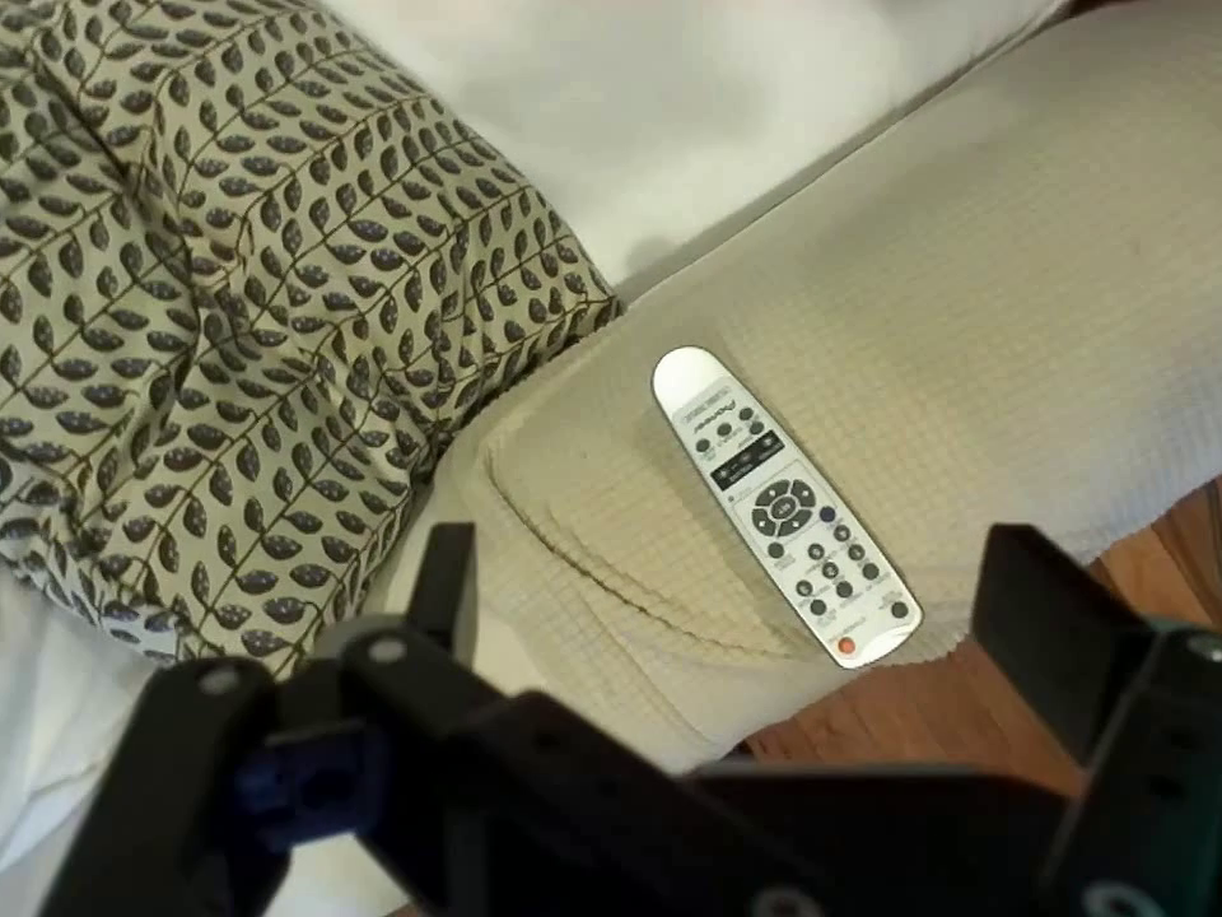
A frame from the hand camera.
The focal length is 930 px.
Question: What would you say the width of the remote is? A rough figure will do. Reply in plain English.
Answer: The span of the remote from edge to edge is 4 centimeters.

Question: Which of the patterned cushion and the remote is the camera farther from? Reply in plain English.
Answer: Between the patterned cushion and the remote, the object deeper in the scene is the patterned cushion.

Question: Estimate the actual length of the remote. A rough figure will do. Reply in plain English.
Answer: Along its longest axis, the remote measures 17 centimeters.

